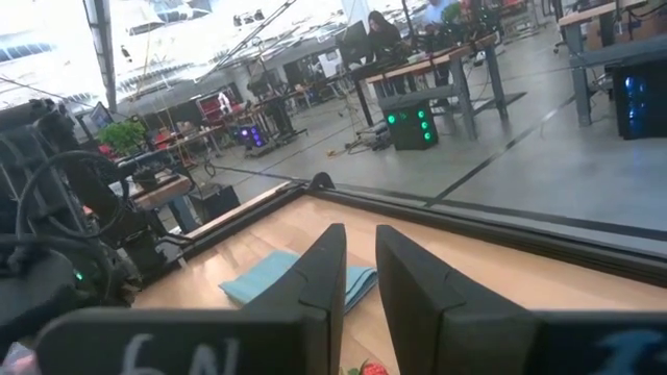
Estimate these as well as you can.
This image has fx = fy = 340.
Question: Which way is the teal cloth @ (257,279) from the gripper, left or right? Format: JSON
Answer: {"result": "left"}

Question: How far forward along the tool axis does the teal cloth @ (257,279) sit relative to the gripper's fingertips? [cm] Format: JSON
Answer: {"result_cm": 32.3}

